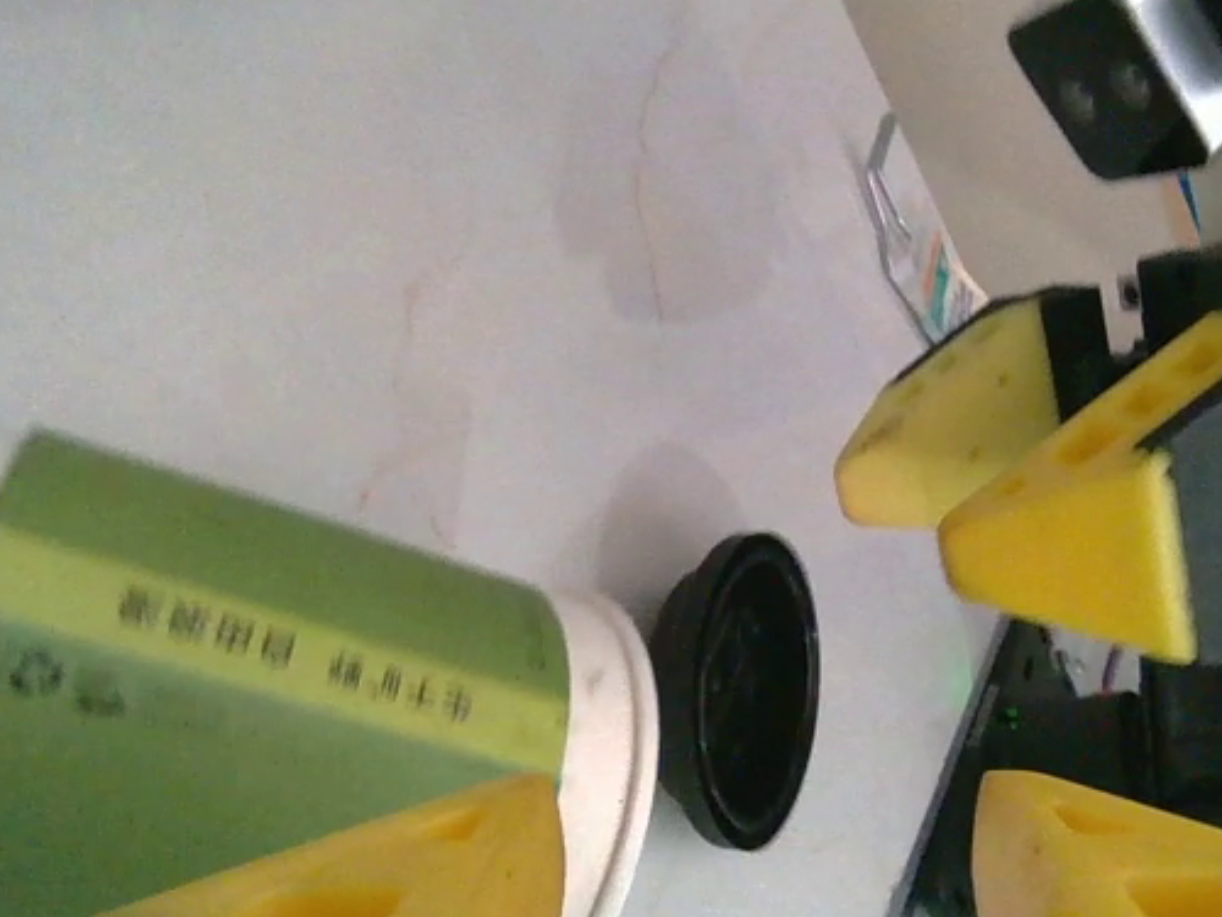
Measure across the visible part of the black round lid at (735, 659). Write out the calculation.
Physical size ≈ 8.7 cm
Opposite edges: (728, 540), (747, 850)
Apparent size = √((747 − 728)² + (850 − 540)²) = 311 px
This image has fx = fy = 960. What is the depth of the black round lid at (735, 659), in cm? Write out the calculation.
Depth = focal length × physical size ÷ apparent size = 960 × 8.7 ÷ 311 = 26.9 cm
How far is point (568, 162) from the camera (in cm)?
31.9
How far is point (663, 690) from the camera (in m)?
0.260
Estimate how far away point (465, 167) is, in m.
0.281
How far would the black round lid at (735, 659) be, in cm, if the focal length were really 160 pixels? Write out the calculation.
Depth = focal length × physical size ÷ apparent size = 160 × 8.7 ÷ 311 = 4.5 cm
